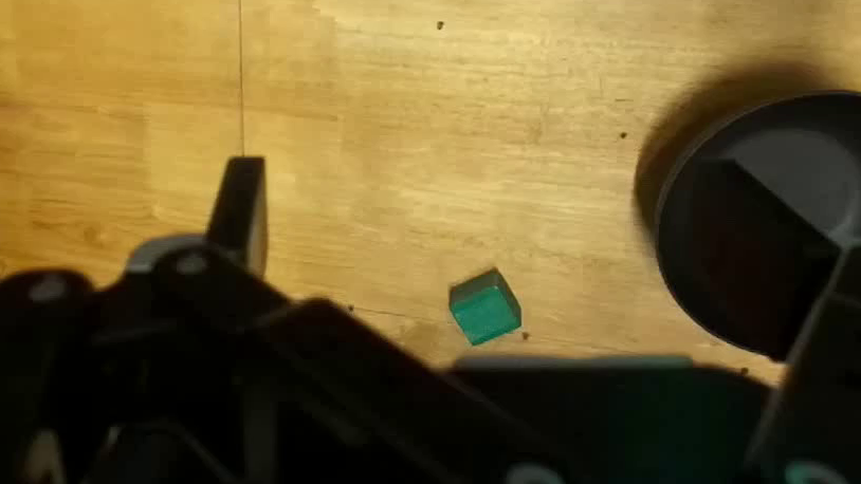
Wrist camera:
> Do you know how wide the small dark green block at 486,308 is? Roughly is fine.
5 cm
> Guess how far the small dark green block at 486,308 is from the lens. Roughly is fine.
63 cm
